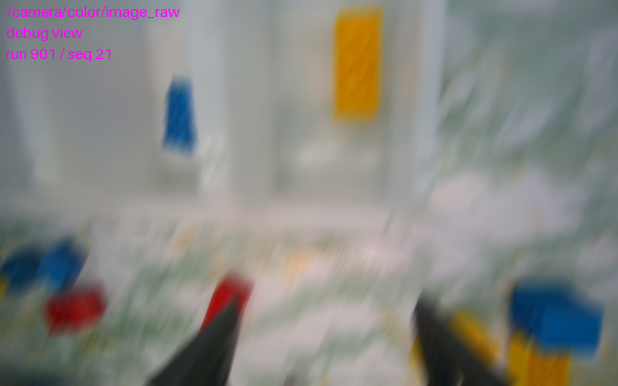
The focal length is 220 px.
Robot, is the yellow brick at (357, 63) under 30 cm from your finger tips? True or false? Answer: True.
